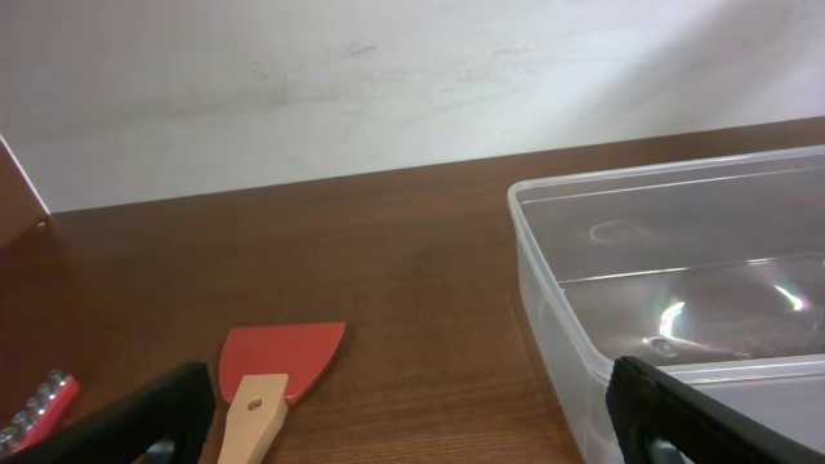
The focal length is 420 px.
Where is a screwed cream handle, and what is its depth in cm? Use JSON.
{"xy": [255, 414], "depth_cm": 26.9}
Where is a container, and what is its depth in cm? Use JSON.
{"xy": [672, 250], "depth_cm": 35.1}
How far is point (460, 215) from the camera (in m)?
0.484
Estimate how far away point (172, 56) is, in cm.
53.5
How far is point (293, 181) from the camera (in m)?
0.620
